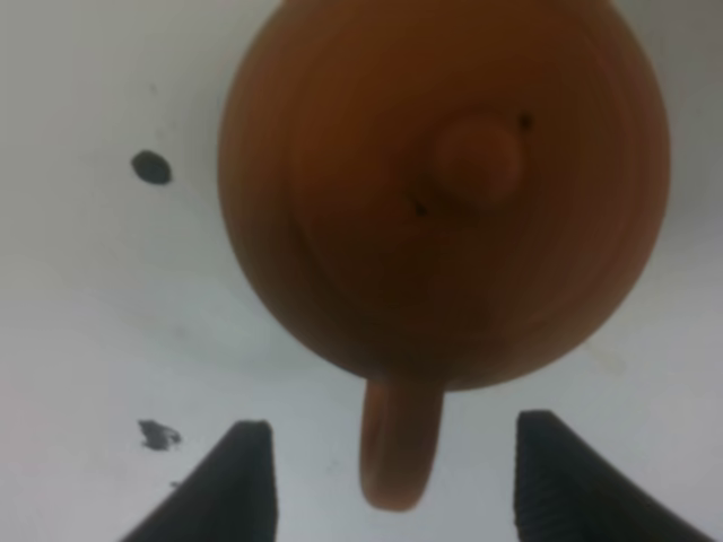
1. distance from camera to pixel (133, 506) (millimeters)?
Roughly 199 mm.
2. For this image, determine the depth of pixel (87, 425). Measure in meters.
That's 0.196 m.
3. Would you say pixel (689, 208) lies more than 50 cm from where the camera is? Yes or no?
No.
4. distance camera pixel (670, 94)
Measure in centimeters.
Somewhere near 18.8 cm.
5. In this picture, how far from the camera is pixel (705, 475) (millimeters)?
About 201 mm from the camera.
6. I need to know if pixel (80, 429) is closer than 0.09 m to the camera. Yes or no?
No.
